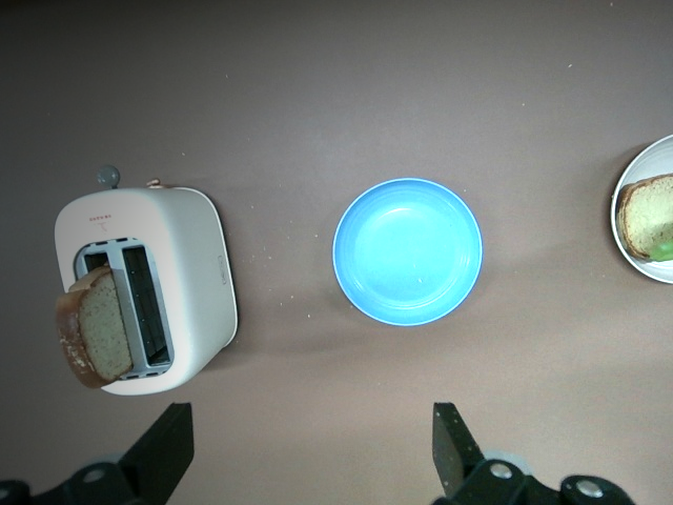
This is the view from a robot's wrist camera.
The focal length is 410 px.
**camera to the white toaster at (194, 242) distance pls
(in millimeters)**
464

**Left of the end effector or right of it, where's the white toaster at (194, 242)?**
left

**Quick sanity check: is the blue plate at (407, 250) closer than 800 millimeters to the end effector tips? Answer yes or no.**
yes

